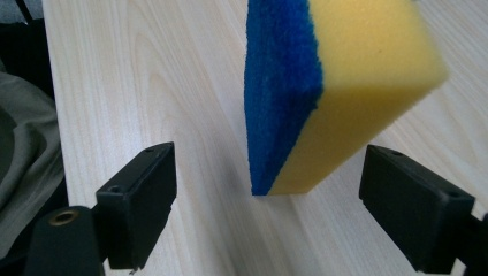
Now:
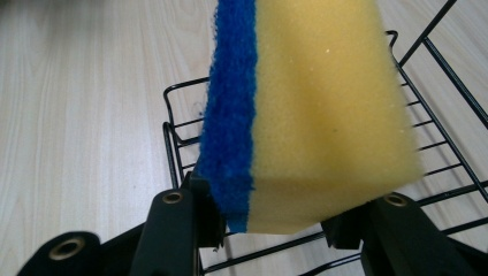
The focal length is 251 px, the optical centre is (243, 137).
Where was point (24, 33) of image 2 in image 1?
out of view
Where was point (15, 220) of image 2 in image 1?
[132, 15]
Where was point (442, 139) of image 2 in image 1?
out of view
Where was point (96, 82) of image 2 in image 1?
out of view
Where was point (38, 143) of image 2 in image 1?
out of view
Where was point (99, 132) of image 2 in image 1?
out of view
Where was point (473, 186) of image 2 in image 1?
out of view
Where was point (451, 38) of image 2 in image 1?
out of view
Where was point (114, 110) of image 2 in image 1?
out of view
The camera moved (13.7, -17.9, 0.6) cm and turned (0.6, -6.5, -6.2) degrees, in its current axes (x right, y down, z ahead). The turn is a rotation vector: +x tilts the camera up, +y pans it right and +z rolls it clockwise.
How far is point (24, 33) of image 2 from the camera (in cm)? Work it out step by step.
Same point in image 1: out of view, so can't triangulate
Depth ≈ 30.4 cm
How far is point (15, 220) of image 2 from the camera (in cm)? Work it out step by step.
Same point in image 1: (132, 15)
Lens distortion: small
With the camera's turn undone = (132, 15) rotated by (-0.6, 6.5, 6.2) degrees = (178, 14)
Shift in y = 14 - 220 = -206 px
Pixels from centre = 14 - 137 = -123 px
Depth = (focal length · move down - pixels from centre · move ahead) / shift = (251 · (-17.9) - (-123) · 0.6) / (-206) = (-4492.9 - (-73.8)) / (-206) = -4419.1 / (-206) = 21.5 cm
